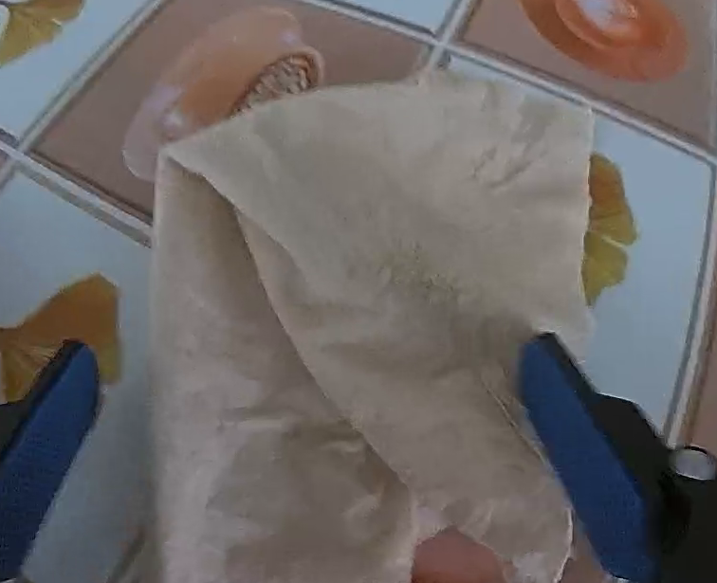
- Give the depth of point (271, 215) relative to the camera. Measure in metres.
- 0.127 m
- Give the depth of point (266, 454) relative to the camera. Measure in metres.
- 0.116 m
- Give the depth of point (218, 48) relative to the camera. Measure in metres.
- 0.170 m
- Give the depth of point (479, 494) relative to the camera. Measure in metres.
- 0.113 m
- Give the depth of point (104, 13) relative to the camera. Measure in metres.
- 0.178 m
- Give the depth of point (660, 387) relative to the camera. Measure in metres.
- 0.131 m
